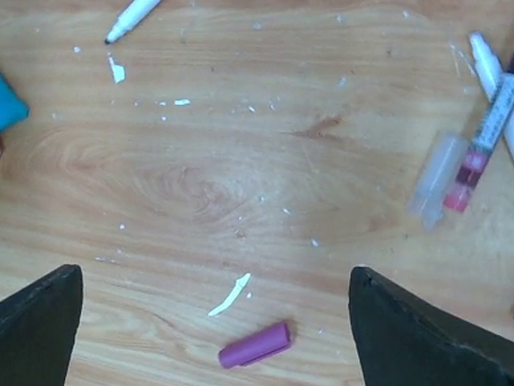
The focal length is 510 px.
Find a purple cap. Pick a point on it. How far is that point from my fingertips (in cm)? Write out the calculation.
Where the fingertips would meet: at (196, 278), depth ≈ 14.9 cm
Purple cap: at (272, 339), depth ≈ 26.2 cm
Ahead = object depth − fingertip depth = 26.2 − 14.9 = 11.3 cm
Right of the fingertips ≈ 3.4 cm
Down from the fingertips ≈ 4.6 cm
Total distance = √(ahead² + right² + down²) = √(11.3² + 3.4² + 4.6²) = 12.7 cm
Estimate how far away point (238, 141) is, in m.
0.262
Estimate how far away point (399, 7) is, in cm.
22.8
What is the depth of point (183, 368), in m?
0.291
